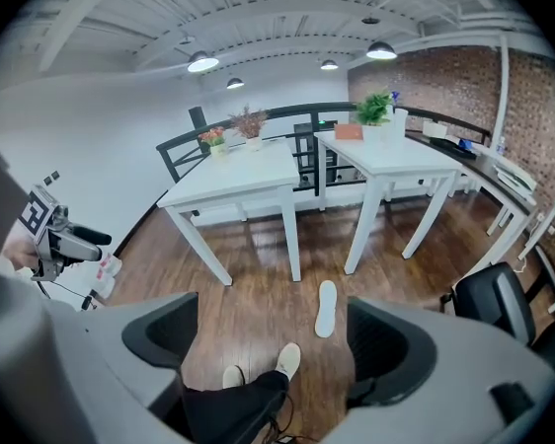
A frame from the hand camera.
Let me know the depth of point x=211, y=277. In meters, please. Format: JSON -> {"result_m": 1.18}
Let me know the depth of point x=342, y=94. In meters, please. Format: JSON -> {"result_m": 4.75}
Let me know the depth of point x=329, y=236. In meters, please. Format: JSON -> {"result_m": 1.35}
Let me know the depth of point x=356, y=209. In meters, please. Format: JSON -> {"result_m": 1.57}
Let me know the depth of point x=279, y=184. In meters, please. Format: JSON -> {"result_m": 0.53}
